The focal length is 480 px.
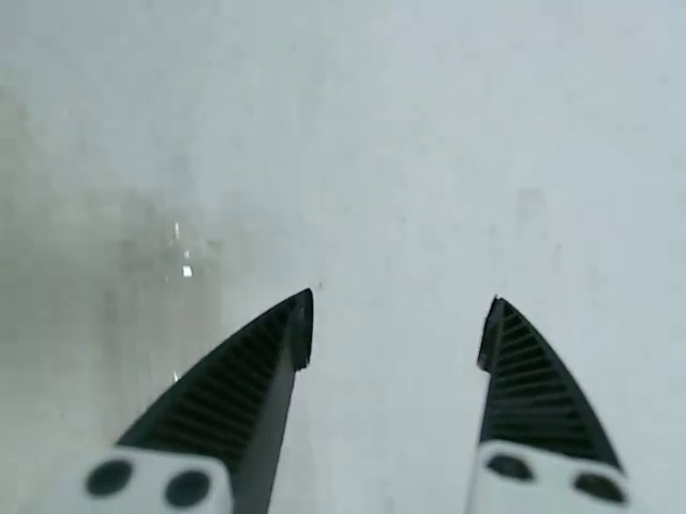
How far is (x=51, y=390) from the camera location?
7.55 inches

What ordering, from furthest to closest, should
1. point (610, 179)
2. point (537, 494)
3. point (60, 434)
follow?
point (610, 179)
point (60, 434)
point (537, 494)

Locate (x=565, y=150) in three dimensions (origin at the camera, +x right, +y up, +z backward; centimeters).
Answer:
(11.3, 5.7, -25.8)

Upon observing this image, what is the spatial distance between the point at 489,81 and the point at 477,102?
0.047 feet

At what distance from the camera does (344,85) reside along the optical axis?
0.240m

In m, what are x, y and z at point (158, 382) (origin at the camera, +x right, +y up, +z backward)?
(-0.080, -0.052, -0.199)

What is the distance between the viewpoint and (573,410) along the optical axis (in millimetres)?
92

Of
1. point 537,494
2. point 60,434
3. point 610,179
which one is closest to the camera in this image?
point 537,494

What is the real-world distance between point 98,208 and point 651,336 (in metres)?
0.272

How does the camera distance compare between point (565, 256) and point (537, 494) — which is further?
point (565, 256)

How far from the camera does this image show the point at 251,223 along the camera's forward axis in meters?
0.219

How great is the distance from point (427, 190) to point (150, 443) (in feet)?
0.601

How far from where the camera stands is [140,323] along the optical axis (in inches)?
7.97

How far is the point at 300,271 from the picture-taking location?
219mm

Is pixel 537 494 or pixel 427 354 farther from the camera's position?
pixel 427 354

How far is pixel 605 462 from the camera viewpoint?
79mm

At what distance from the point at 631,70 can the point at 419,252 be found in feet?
0.558

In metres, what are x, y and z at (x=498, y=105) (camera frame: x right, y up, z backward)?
(0.077, 0.080, -0.254)

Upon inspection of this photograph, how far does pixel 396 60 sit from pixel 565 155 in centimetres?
10.3

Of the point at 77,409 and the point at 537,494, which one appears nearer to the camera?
the point at 537,494

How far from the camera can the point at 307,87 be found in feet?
0.774

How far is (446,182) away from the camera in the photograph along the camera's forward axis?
0.240 m

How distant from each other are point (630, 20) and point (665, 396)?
0.212 metres
